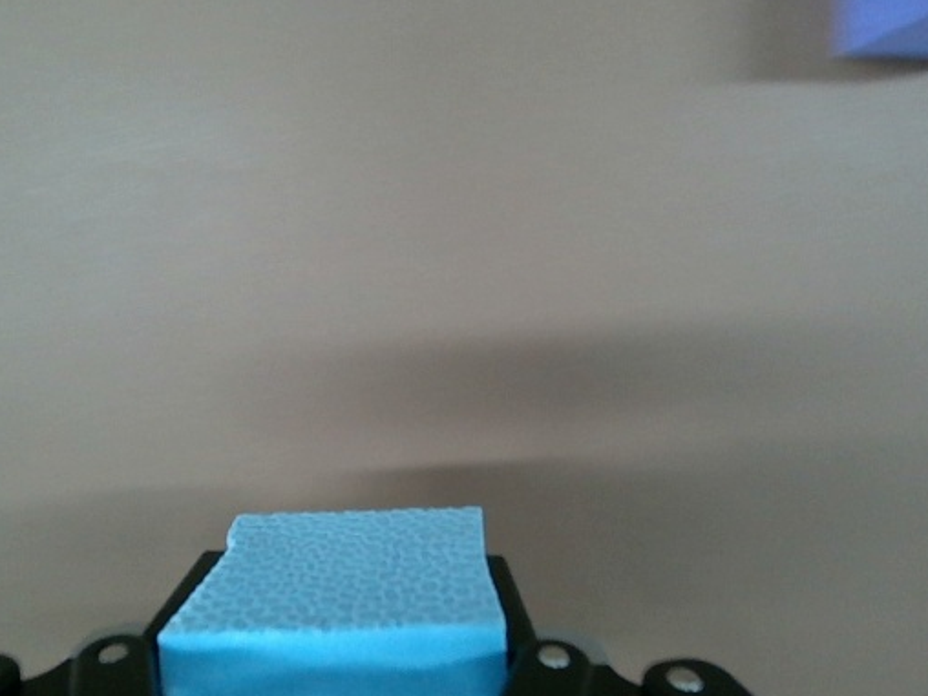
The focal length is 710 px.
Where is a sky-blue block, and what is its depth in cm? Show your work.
Position in the image: (340, 640)
Edge pixels: (159, 637), (505, 637)
Span in pixels = 505 - 159 = 346 px
Physical span ~ 5.9 cm
Distance from the camera = focal length * physical span / span in pixels = 710 * 5.9 / 346 = 12.1 cm
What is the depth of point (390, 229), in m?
0.26
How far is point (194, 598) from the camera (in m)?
0.13
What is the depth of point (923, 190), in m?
0.27
